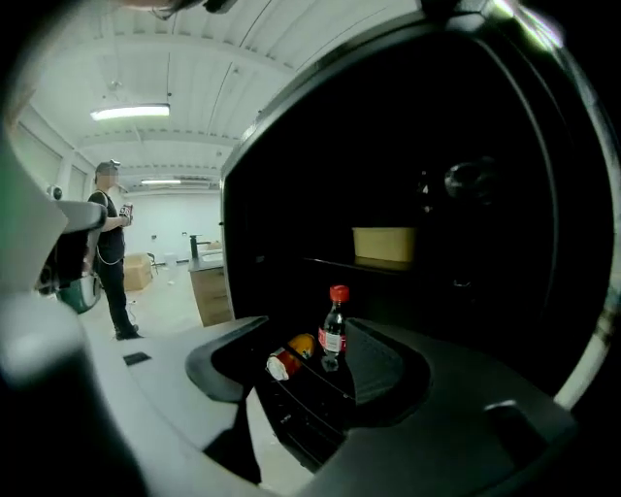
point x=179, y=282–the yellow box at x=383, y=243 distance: 13.2 feet.
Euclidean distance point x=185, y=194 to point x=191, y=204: 1.5 feet.
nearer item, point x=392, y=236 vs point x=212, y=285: Point x=392, y=236.
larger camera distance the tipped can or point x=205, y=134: Point x=205, y=134.
